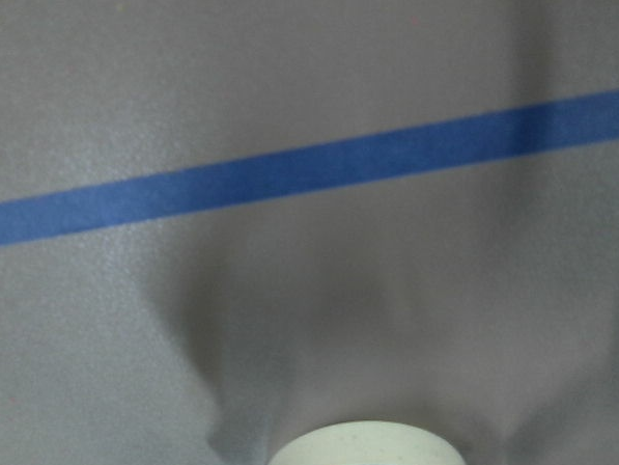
### The spot at pixel (597, 319) is how far from the camera? Give it in centimetres.
about 12.6 centimetres

### distance the spot at pixel (358, 50) and the spot at pixel (497, 302)
Give it in centimetres.
about 7.3 centimetres

### How far is the spot at pixel (206, 147) to the spot at pixel (597, 319)? Give it in centimetres.
about 10.9 centimetres

### What's the depth to the spot at pixel (134, 48)? Give it in centimetres.
about 9.1 centimetres

### What's the depth of the spot at pixel (236, 189) in this frame? Give it in centimetres.
about 10.6 centimetres

### I need to know: is the spot at pixel (358, 50) nearer the camera than the spot at pixel (497, 302) is? (yes/no)
yes

